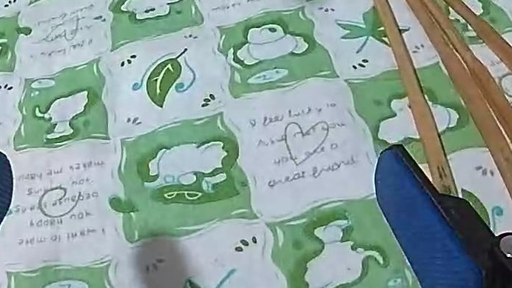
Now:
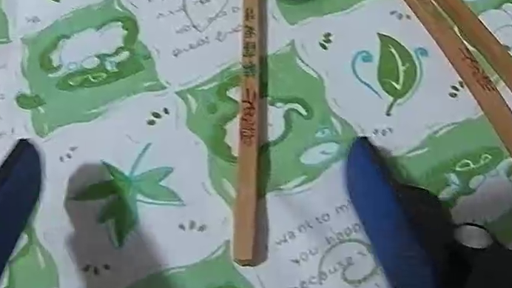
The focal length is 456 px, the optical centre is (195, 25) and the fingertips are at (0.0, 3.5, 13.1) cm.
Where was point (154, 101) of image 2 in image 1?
[244, 229]
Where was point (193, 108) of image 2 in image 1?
[280, 241]
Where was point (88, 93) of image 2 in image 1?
[181, 209]
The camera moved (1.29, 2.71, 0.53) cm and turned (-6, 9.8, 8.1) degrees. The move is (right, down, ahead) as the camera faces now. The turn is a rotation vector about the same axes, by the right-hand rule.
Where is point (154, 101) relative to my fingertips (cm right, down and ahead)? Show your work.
Match in image 1: (244, 229)
Lens distortion: too large to triangulate
Depth: about 14.2 cm
Right of the camera = (x - centre x) * depth / focal length = (154 - 195) * 14.2 / 456 = -1.3 cm
Down from the camera = (y - centre y) * depth / focal length = (101 - 25) * 14.2 / 456 = 2.4 cm
From the fingertips = (right, down, depth) - fingertips = (-1.3, 2.4, 14.2) - (0.0, 3.5, 13.1) = (-1.3, -1.1, 1.1) cm
Is that point where the fingertips would close? maybe
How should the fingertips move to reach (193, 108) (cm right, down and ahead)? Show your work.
Match in image 1: (280, 241)
Lens distortion: too large to triangulate
Depth: about 13.8 cm
Right of the camera = (x - centre x) * depth / focal length = (193 - 195) * 13.8 / 456 = -0.1 cm
Down from the camera = (y - centre y) * depth / focal length = (108 - 25) * 13.8 / 456 = 2.5 cm
From the fingertips = (right, down, depth) - fingertips = (-0.1, 2.5, 13.8) - (0.0, 3.5, 13.1) = (-0.1, -1.0, 0.7) cm
Is that point where the fingertips would close? maybe
